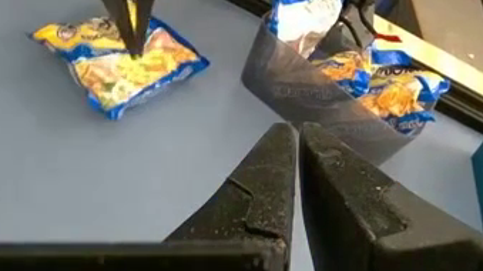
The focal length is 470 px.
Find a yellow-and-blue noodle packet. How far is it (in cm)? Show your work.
Position in the image: (408, 87)
Endpoints: (372, 74), (431, 110)
Size in the image = sqrt((431 - 372)^2 + (110 - 74)^2) = 69 px
True size ≈ 7.0 cm
Depth = focal length * true size / size in the image = 470 * 7.0 / 69 = 47.7 cm
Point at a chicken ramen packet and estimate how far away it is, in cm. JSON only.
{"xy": [307, 12], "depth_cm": 48.2}
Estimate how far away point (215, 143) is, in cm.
43.5
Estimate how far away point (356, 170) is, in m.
0.080
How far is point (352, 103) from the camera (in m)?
0.445
